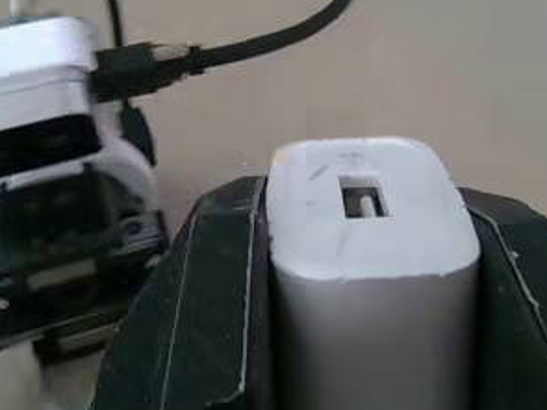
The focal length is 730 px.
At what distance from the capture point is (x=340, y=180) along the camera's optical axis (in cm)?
8.9

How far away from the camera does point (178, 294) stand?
6.9 cm

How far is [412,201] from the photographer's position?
8.3cm

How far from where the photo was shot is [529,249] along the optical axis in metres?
0.074

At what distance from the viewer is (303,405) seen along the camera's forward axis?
80mm

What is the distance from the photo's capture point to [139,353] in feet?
0.210

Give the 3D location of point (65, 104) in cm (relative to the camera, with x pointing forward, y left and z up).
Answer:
(20.1, 5.6, 2.8)

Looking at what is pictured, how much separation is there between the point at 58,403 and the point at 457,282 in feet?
0.716

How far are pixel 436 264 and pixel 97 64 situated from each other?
171 mm

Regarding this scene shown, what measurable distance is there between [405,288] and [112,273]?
0.178 metres

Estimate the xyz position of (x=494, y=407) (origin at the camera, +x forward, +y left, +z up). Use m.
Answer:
(0.073, -0.022, -0.020)

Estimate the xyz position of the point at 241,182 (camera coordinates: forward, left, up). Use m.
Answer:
(0.089, 0.004, 0.003)

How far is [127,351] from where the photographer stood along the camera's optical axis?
0.065 meters

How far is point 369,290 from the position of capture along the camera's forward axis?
0.073 metres

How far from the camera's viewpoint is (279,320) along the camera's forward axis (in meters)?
0.077

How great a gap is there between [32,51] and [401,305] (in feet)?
0.504
